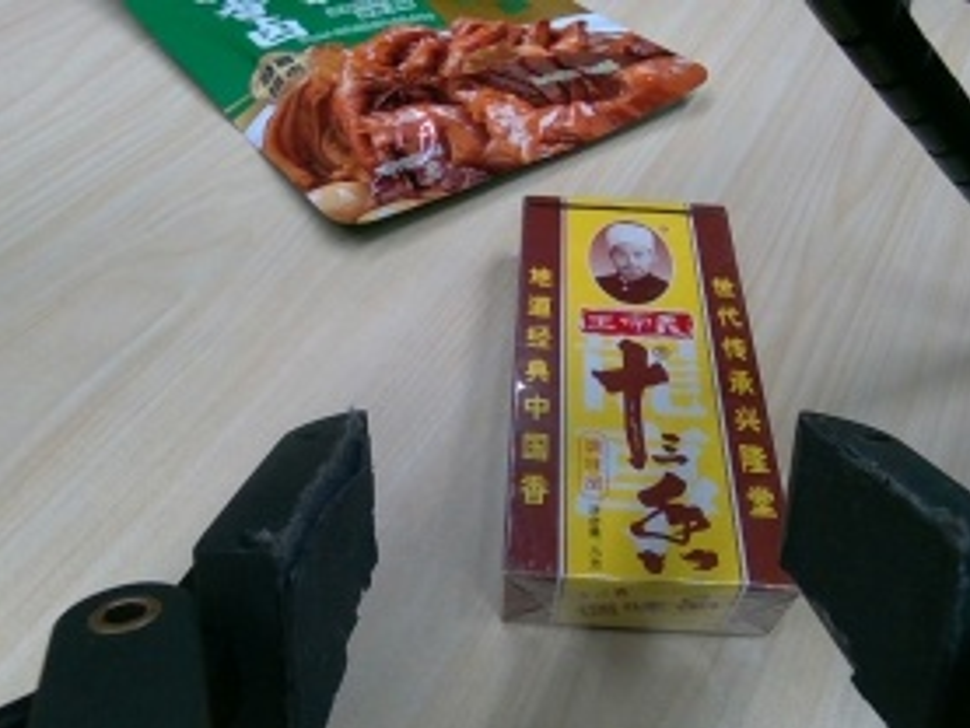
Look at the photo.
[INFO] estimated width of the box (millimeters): 57
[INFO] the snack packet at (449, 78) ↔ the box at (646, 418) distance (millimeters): 174
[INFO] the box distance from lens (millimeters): 170
